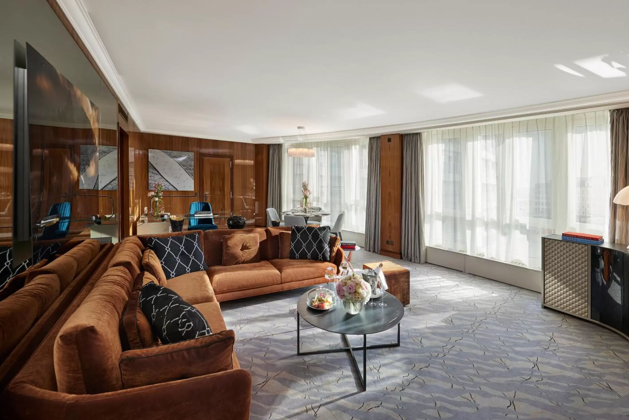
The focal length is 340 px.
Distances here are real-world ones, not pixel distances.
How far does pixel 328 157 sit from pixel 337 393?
239 inches

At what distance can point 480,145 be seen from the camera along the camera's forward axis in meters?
5.18

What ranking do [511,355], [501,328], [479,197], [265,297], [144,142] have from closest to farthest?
[511,355], [501,328], [265,297], [479,197], [144,142]

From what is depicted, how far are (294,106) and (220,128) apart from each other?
2805mm

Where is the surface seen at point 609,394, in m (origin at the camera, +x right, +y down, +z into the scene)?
(2.01, 1.26, 2.28)

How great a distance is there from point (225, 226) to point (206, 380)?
7.03 meters

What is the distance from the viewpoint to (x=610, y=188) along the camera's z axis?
12.7 ft

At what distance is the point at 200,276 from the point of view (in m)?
3.54

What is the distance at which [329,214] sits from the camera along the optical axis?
6935 mm

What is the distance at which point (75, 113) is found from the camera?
7.44 feet

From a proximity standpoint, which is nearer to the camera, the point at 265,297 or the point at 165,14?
the point at 165,14

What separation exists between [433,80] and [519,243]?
2.83 m

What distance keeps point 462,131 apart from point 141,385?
214 inches

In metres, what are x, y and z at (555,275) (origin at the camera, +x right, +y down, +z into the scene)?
(2.70, 0.73, 3.75)

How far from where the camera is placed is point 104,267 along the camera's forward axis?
261cm

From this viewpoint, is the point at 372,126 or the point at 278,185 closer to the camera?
the point at 372,126

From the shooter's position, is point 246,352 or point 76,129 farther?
point 246,352

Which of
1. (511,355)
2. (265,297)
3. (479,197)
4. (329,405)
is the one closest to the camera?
(329,405)

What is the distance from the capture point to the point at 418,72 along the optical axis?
3146mm

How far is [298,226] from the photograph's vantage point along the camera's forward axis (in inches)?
177

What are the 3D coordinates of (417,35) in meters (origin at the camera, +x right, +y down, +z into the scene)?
(0.73, -1.24, 2.38)

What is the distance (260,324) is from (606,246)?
3.56m

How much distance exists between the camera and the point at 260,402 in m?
2.21
